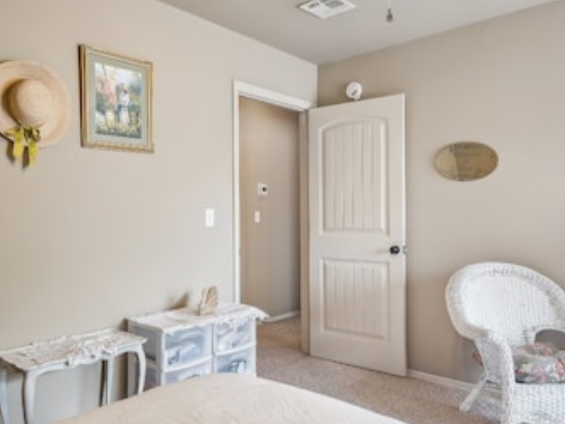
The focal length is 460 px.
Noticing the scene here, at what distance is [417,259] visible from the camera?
3351 mm

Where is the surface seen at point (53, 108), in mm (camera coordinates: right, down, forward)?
(-1110, -501, 2280)

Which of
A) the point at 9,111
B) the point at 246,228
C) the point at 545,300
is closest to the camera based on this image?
the point at 9,111

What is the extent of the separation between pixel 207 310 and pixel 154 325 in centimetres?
35

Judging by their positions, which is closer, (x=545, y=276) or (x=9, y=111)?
(x=9, y=111)

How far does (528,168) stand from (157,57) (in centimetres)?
238

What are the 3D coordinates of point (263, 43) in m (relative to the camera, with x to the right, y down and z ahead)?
(-0.13, -1.25, 3.45)

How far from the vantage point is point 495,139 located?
9.83 ft

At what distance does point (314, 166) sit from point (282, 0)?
1358mm

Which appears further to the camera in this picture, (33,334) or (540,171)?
(540,171)

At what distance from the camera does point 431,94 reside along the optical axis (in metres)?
3.29

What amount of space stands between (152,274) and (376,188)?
1718 mm

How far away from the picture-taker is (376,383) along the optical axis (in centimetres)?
320

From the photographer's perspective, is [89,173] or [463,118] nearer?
[89,173]

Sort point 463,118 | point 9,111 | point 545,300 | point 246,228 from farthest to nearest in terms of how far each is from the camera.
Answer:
point 246,228
point 463,118
point 545,300
point 9,111

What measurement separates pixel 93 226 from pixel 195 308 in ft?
2.51

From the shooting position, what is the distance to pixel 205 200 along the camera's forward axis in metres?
3.03

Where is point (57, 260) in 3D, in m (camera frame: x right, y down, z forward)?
(-1.12, 0.24, 2.32)

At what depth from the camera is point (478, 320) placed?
2656 mm

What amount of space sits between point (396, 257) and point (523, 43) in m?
1.61

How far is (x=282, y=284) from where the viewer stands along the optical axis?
5237 millimetres

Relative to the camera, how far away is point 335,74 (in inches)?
151

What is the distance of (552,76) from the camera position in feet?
9.13
